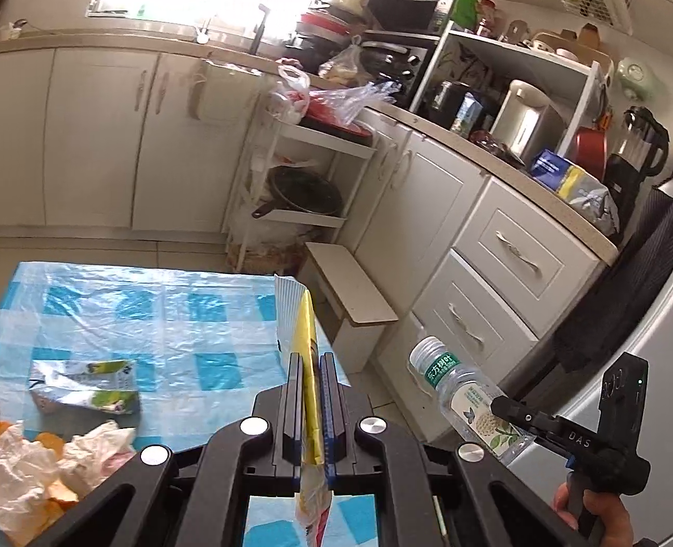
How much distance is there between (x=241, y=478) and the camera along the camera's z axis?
58 mm

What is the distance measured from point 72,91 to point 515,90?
1389 mm

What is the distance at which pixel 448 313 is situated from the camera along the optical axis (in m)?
0.806

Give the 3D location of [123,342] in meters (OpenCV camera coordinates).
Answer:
(-0.267, 0.086, 0.333)

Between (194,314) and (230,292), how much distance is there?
0.080 m

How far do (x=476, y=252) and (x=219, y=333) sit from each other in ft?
2.022

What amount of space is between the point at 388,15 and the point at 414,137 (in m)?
0.855

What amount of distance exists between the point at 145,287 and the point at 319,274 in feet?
2.278

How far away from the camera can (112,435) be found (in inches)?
7.89

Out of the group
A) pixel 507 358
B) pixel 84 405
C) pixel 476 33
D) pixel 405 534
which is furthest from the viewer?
pixel 476 33

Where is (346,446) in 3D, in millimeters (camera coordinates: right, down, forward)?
(3, 44, 73)

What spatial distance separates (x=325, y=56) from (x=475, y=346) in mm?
1278

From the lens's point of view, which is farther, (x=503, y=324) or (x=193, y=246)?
(x=193, y=246)

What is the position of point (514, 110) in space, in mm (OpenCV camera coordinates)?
(581, -520, 819)

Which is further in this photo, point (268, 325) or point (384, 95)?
point (384, 95)

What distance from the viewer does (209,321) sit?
429mm

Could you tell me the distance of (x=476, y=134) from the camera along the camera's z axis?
0.829m

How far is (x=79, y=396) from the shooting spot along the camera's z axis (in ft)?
0.727

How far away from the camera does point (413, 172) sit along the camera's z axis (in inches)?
36.23

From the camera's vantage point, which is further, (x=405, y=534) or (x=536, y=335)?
(x=536, y=335)

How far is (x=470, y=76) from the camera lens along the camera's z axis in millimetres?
1123

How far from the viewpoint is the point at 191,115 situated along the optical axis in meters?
0.885

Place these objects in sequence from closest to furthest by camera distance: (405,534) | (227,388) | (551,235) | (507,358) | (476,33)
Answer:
(405,534) < (227,388) < (551,235) < (507,358) < (476,33)
